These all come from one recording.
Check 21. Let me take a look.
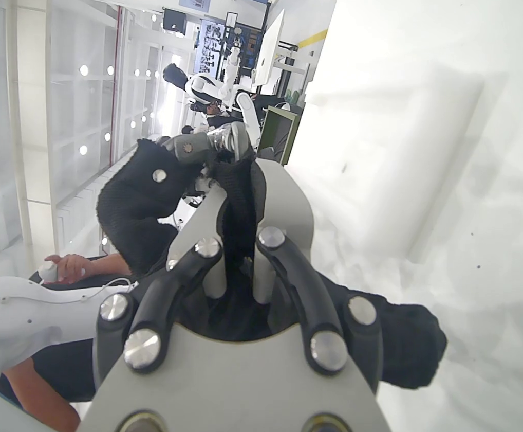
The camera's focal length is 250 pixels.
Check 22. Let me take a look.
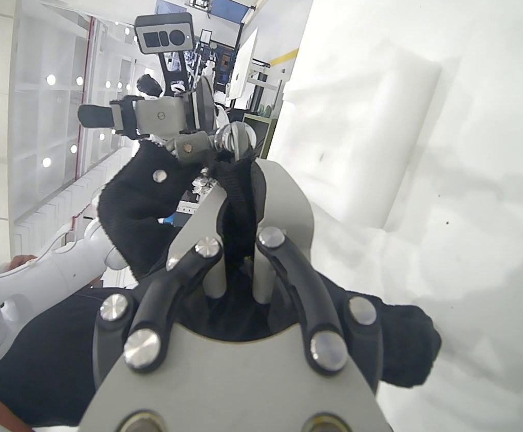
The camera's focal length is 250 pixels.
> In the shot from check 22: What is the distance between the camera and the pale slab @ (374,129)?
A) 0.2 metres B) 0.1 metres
A) 0.2 metres
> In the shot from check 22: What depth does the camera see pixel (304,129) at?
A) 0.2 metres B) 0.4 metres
B) 0.4 metres
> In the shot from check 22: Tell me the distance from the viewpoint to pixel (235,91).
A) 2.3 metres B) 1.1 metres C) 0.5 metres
A) 2.3 metres
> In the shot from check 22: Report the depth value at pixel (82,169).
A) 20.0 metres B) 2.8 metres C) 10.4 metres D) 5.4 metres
D) 5.4 metres
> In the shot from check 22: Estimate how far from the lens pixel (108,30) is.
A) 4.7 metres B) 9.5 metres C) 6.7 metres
A) 4.7 metres
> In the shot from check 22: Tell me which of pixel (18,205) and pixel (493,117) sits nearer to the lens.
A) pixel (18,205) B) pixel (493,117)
B) pixel (493,117)
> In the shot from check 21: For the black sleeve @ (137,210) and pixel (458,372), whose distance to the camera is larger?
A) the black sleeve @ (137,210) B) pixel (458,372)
B) pixel (458,372)
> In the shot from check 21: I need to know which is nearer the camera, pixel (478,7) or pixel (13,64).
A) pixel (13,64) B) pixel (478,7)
B) pixel (478,7)
